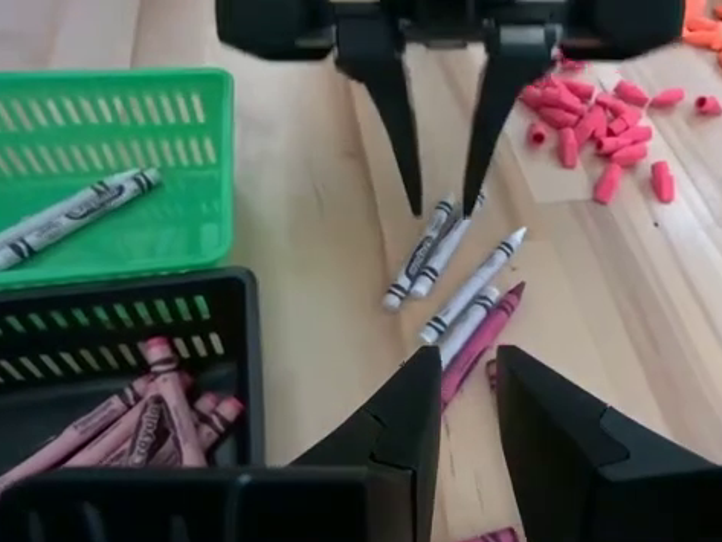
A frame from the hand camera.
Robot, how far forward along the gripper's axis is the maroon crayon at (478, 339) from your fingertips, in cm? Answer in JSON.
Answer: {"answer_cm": 11.2}
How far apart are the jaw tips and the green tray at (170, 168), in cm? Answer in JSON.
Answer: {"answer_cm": 22.9}
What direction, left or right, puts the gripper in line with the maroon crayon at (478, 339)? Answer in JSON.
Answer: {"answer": "right"}
